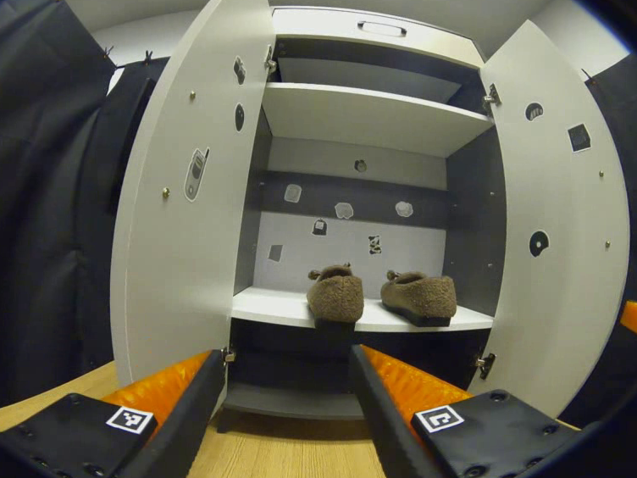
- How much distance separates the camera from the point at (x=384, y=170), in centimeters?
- 75.3 cm.
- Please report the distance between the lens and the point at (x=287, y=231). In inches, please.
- 29.4 in.
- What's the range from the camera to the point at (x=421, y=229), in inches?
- 29.7 in.
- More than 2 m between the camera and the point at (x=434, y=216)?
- No.
